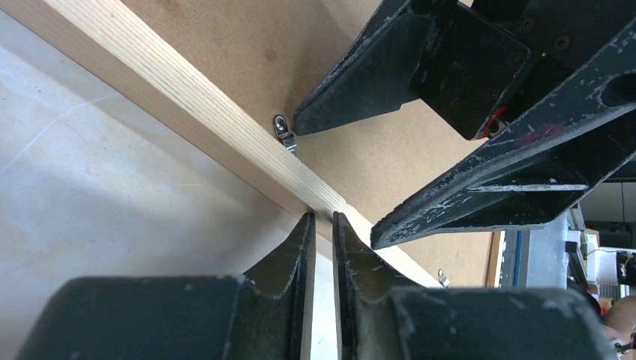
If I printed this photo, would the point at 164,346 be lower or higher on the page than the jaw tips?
Lower
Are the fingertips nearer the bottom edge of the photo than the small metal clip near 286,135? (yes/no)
Yes
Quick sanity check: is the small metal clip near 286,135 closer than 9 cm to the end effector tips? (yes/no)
Yes
